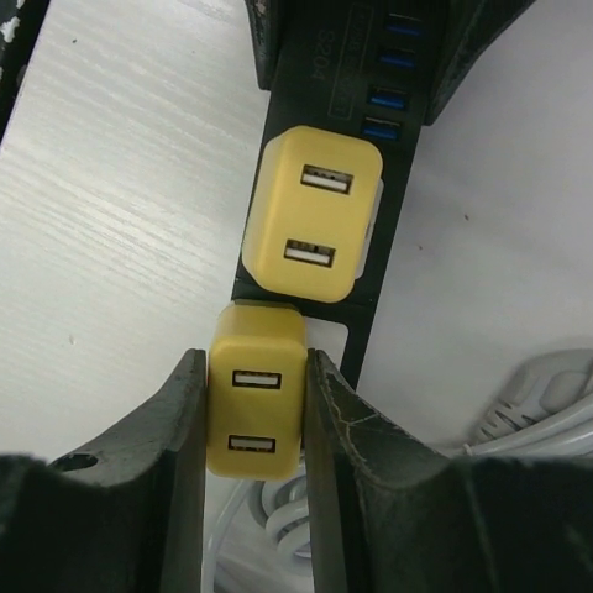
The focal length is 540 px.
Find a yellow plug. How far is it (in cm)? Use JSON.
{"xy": [321, 166], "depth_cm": 12.5}
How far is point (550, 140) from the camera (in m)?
0.196
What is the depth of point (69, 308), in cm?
21.4
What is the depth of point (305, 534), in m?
0.208
